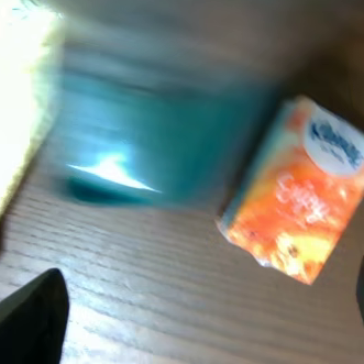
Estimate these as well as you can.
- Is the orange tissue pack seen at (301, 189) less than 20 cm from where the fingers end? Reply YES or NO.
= YES
